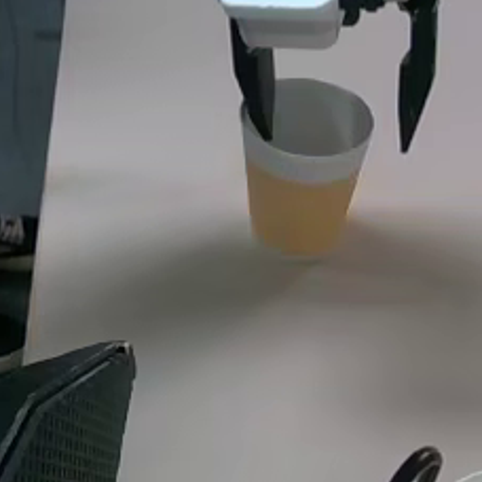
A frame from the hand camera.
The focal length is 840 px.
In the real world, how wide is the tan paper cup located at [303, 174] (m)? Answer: around 0.059 m
